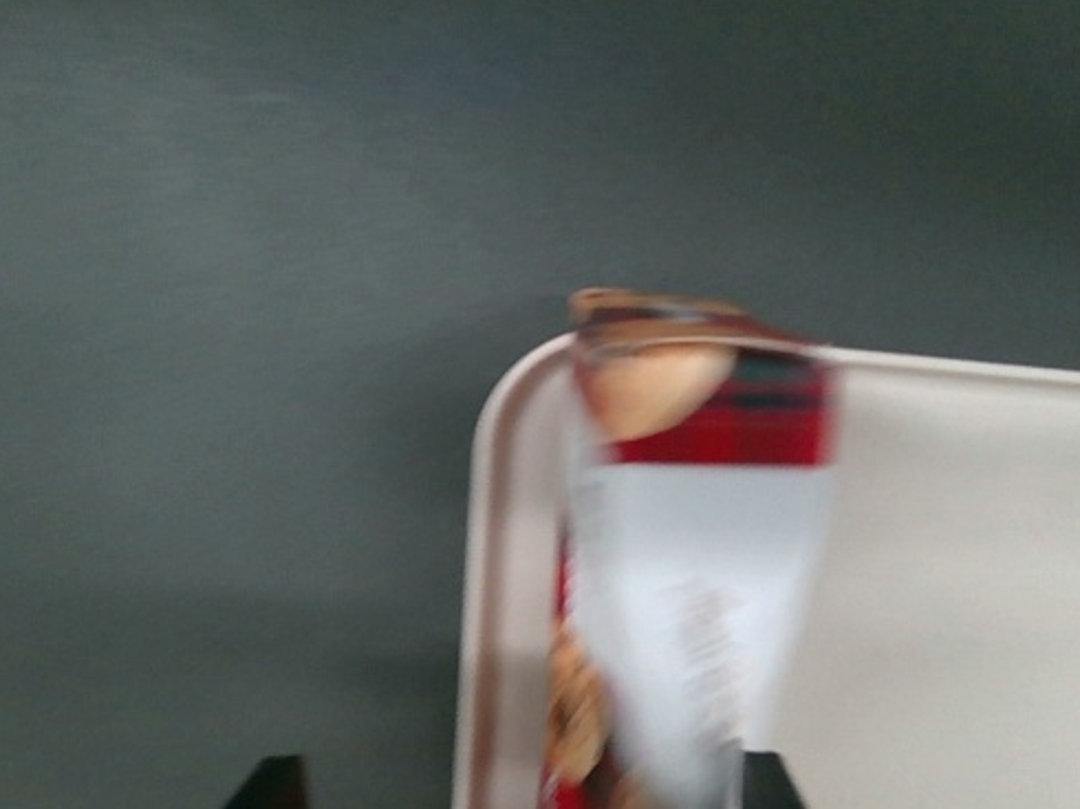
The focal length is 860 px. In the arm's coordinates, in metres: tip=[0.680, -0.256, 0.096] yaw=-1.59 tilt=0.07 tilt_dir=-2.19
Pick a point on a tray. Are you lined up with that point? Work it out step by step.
Tray: at (1030, 697)
Where the gripper would land: (517, 608)
Error right in the image ~ 0.162 m
Error up in the image ~ -0.037 m
Image right, in the arm's axes = (cos(yaw), sin(yaw)) = (cos(-1.59), sin(-1.59)) = (-0.019, -1.000)
Image up, in the arm's axes = (-sin(yaw), cos(yaw)) = (1.000, -0.019)
Move = error right * image right + error up * image up = 0.162 * (-0.019, -1.000) + (-0.037) * (1.000, -0.019) = (-0.040, -0.161) m
Target = tip + move = (0.680, -0.256) + (-0.040, -0.161) = (0.640, -0.417) m
Length of the move = sqrt((-0.040)**2 + (-0.161)**2) = 0.166 m
Lined up (within 0.02 m)? 0.166 >= 0.02, so no
